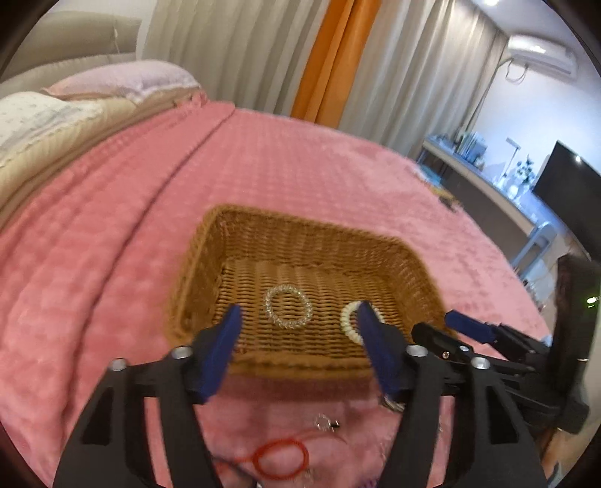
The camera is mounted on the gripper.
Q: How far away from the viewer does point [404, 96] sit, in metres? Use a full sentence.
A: Along the camera's viewing axis, point [404, 96] is 1.562 metres out.
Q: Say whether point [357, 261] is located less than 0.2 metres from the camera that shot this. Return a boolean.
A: False
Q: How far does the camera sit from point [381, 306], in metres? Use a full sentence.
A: Measured from the camera, point [381, 306] is 0.283 metres away.
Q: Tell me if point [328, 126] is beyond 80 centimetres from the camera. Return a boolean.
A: True
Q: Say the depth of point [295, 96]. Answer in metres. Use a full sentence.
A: From the viewpoint of this photo, point [295, 96] is 1.529 metres away.
